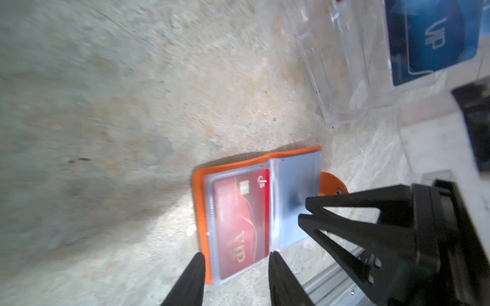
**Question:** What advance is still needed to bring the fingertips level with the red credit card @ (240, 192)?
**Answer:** Approximately 0.055m.

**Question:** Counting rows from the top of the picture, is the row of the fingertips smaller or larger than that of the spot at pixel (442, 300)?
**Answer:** Smaller.

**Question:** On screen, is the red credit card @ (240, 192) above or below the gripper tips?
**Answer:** Above.

